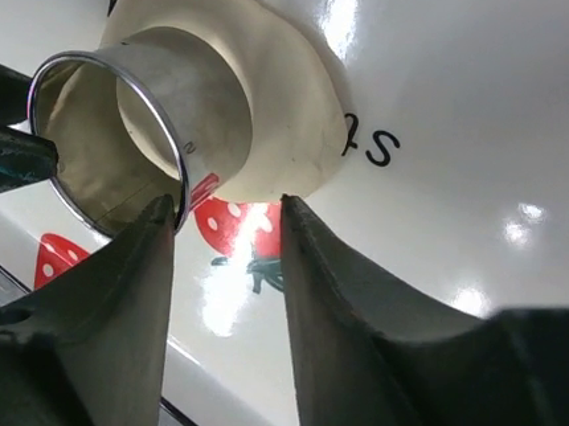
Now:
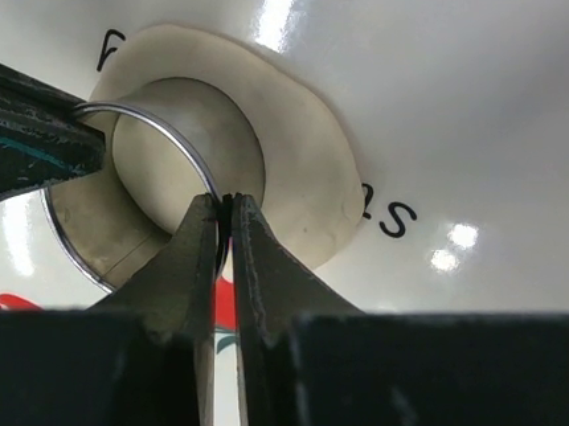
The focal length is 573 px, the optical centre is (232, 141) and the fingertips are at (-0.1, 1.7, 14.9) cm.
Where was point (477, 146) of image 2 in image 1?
[454, 70]
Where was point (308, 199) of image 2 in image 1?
[294, 130]
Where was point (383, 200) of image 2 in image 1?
[367, 129]
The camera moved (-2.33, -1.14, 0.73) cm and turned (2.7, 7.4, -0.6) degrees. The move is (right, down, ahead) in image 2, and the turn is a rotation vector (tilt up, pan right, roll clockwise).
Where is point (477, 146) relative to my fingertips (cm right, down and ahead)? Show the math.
In image 1: (454, 70)
Lens distortion: small
Corrected for the turn = (454, 70) rotated by (-2.7, -7.4, 0.6) degrees = (372, 101)
Shift in x = 372 - 477 = -105 px
Pixels from centre = 372 - 232 = 140 px
Depth = (focal length · move right - pixels from centre · move ahead) / shift = (573 · (-2.33) - 140 · 0.73) / (-105) = (-1335.09 - 102.2) / (-105) = -1437.29 / (-105) = 13.7 cm
Right of the camera = (x - centre x) · depth / focal length = (477 - 232) · 13.7 / 573 = 5.9 cm
Down from the camera = (y - centre y) · depth / focal length = (146 - 141) · 13.7 / 573 = 0.1 cm
Offset = (right, down, depth) - fingertips = (5.9, 0.1, 13.7) - (-0.1, 1.7, 14.9) = (6.0, -1.6, -1.2) cm
Would closing now pinch that exact spot? no
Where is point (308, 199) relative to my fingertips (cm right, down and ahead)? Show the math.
In image 1: (294, 130)
Lens distortion: small
Corrected for the turn = (294, 130) rotated by (-2.7, -7.4, 0.6) degrees = (220, 157)
Shift in x = 220 - 308 = -88 px
Pixels from centre = 220 - 232 = -12 px
Depth = (focal length · move right - pixels from centre · move ahead) / shift = (573 · (-2.33) - (-12) · 0.73) / (-88) = (-1335.09 - (-8.76)) / (-88) = -1326.33 / (-88) = 15.1 cm
Right of the camera = (x - centre x) · depth / focal length = (308 - 232) · 15.1 / 573 = 2.0 cm
Down from the camera = (y - centre y) · depth / focal length = (199 - 141) · 15.1 / 573 = 1.5 cm
Offset = (right, down, depth) - fingertips = (2.0, 1.5, 15.1) - (-0.1, 1.7, 14.9) = (2.1, -0.2, 0.2) cm
Would closing now pinch that exact spot? maybe
